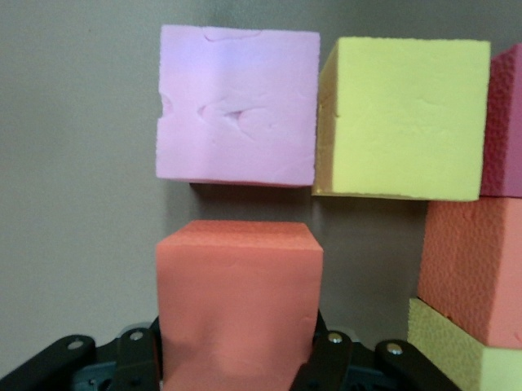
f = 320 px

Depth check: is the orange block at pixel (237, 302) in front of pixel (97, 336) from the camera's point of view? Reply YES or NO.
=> YES
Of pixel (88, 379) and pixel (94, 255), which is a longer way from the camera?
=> pixel (94, 255)
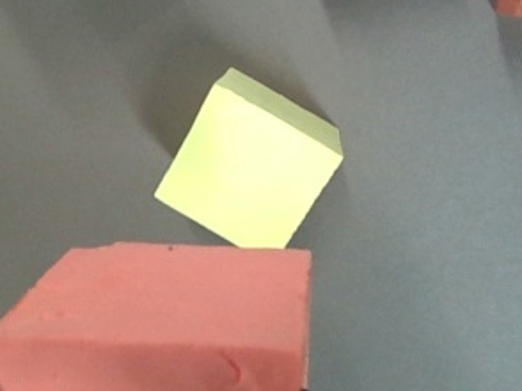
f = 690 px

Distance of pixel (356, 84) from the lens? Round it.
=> 35 cm
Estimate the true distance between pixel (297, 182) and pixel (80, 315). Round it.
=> 18 cm
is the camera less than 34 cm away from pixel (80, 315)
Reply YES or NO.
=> YES
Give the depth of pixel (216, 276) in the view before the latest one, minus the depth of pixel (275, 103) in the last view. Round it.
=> -21 cm
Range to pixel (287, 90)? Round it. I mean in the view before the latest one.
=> 12 cm
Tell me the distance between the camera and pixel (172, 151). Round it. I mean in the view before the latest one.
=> 12 cm
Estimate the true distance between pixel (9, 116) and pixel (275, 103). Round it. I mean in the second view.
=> 15 cm
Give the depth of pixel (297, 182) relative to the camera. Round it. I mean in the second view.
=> 30 cm
